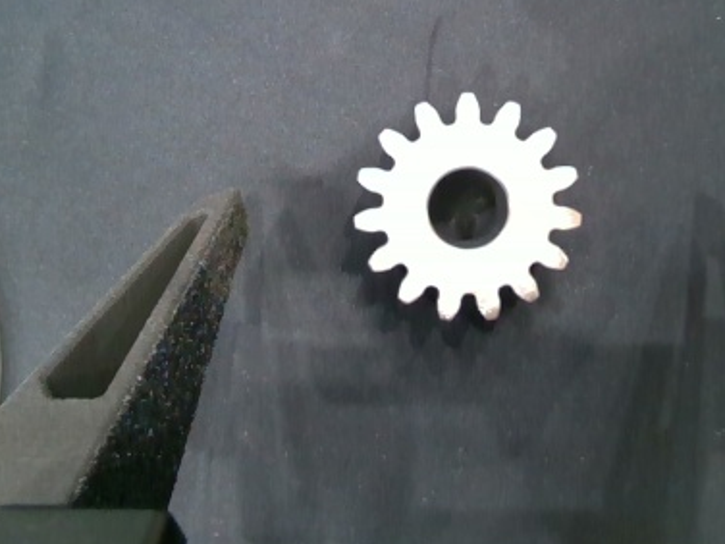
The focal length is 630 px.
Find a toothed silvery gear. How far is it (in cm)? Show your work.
Location: (465, 147)
Opposite edges: (468, 93), (468, 294)
Size in the image = 294 - 93 = 201 px
Physical size: about 3.7 cm
Depth = focal length * physical size / size in the image = 630 * 3.7 / 201 = 11.6 cm
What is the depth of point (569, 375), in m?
0.14
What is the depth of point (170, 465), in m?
0.09
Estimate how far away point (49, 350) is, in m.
0.14
